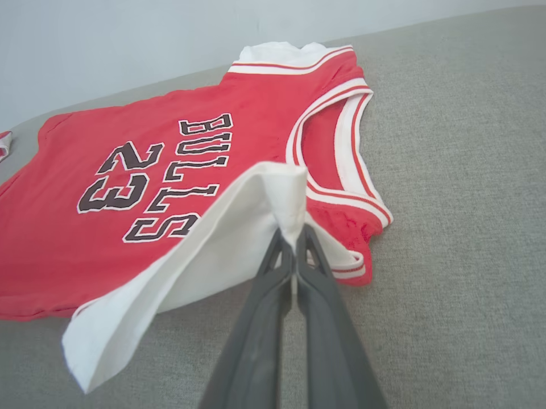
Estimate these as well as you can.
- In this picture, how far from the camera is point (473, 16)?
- 35.1 cm
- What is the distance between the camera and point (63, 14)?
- 61.2 cm
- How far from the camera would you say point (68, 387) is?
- 20.0 cm
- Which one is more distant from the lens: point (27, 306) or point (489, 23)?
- point (489, 23)
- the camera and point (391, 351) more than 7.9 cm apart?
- yes
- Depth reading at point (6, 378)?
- 22.4 cm
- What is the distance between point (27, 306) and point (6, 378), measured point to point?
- 5.9 cm
